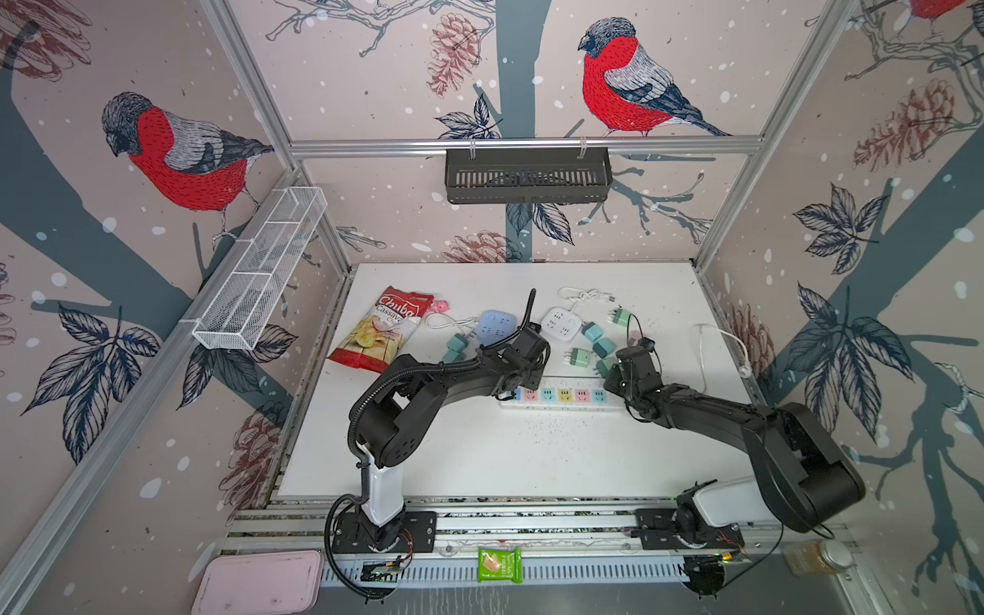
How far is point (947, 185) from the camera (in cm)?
53.4
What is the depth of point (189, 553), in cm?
68.7
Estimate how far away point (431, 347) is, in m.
1.03
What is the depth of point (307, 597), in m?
0.66
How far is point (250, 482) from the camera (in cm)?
82.5
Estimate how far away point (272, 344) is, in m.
0.91
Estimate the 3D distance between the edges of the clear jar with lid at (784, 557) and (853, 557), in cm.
10.5
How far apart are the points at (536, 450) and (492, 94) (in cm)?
84.1
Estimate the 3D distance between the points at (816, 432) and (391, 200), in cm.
105.9
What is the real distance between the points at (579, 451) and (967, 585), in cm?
59.9
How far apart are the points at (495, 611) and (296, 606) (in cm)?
35.0
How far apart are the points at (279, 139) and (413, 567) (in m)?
1.00
